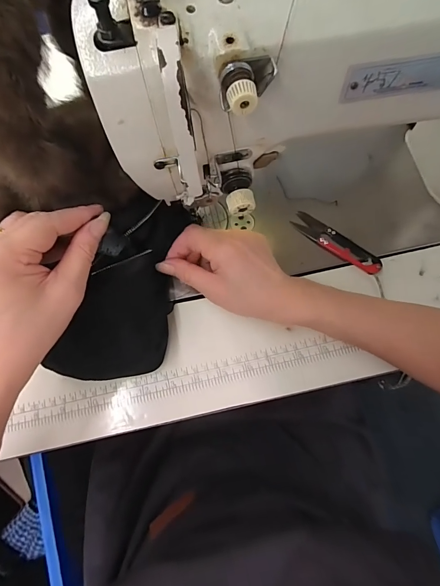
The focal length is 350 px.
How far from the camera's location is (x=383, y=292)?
0.358 metres

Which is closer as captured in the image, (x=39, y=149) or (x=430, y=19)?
(x=430, y=19)

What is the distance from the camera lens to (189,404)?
13.13 inches

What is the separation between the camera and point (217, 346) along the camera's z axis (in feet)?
1.139

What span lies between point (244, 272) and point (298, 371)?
4.54 inches

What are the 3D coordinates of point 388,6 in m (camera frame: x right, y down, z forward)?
(0.086, -0.146, 0.176)

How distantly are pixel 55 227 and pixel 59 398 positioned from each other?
183 millimetres

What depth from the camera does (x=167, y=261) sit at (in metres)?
0.336

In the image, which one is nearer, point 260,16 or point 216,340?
point 260,16

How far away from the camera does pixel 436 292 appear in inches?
14.07

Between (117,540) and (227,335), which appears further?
(117,540)

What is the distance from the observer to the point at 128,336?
30.4 cm

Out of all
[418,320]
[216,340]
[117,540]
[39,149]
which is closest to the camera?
[39,149]

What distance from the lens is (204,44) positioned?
0.174 meters

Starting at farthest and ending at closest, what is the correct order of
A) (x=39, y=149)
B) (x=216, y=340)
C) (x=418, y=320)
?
(x=216, y=340)
(x=418, y=320)
(x=39, y=149)

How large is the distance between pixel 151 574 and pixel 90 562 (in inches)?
8.17

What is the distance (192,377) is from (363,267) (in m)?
0.211

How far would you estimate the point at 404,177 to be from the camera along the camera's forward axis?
16.91 inches

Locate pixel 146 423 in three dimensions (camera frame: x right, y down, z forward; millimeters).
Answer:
(-70, 124, 330)

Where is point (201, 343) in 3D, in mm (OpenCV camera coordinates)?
(-18, 51, 349)

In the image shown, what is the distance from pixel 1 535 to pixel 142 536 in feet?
1.460

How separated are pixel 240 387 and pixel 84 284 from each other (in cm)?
17.4

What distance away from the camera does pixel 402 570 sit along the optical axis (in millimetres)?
238
